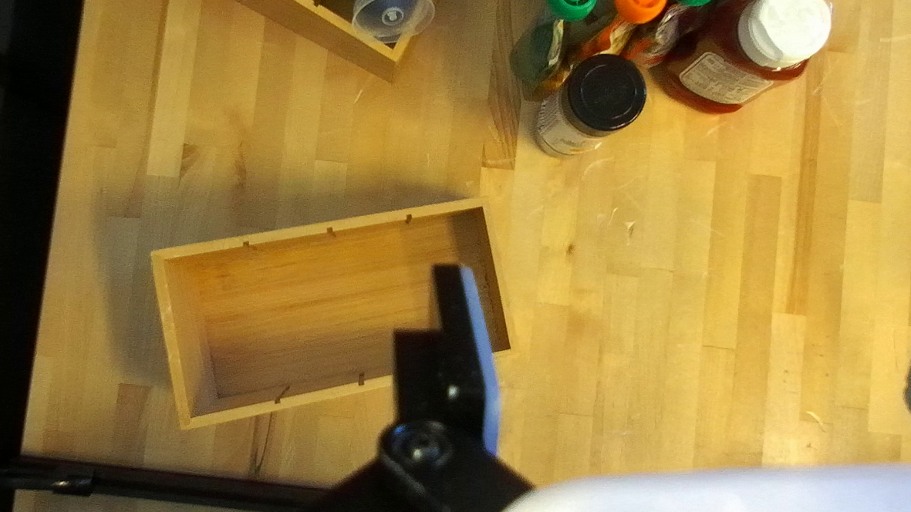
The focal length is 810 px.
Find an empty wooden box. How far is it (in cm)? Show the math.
Pixel: (320, 310)
Endpoints: (164, 341), (497, 282)
Span in pixels = sqrt((497 - 164)^2 + (341 - 282)^2) = 338 px
Real span: about 26.4 cm
Distance = focal length * real span / span in pixels = 810 * 26.4 / 338 = 63.3 cm
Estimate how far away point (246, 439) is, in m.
0.67
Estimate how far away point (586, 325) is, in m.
0.68
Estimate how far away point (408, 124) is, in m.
0.69
